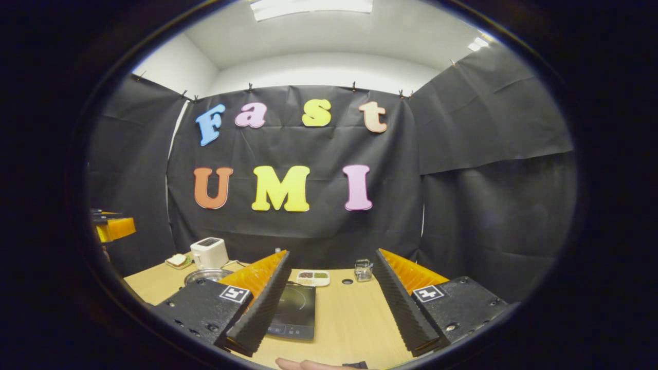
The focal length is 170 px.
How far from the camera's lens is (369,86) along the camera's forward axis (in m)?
1.184

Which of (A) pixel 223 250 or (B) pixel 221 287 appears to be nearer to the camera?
(B) pixel 221 287

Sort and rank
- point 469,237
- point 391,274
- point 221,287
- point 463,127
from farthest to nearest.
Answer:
point 463,127 > point 469,237 > point 391,274 > point 221,287

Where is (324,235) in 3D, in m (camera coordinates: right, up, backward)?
(-0.044, -0.317, -0.968)

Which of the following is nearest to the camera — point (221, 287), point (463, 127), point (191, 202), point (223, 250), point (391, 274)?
point (221, 287)

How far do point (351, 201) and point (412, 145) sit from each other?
63.0 centimetres

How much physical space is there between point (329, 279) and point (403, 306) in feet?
2.487

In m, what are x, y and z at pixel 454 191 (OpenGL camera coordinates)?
(0.656, -0.020, -0.708)

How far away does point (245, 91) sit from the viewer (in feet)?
3.450

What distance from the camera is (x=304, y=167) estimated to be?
3.410ft

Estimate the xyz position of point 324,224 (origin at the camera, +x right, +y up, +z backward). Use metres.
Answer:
(-0.041, -0.242, -0.977)

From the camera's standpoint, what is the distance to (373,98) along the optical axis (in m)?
1.145

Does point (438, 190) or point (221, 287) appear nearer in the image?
point (221, 287)

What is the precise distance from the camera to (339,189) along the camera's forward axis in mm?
1014

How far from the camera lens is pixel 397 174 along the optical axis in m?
1.029

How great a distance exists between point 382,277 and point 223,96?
1.677 metres

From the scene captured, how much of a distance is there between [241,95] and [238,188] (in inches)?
35.72

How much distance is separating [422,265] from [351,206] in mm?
669

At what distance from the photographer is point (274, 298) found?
82 millimetres

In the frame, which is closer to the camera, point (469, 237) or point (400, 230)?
point (469, 237)

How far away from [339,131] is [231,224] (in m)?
1.023

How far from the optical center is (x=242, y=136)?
1007 millimetres

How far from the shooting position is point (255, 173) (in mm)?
996
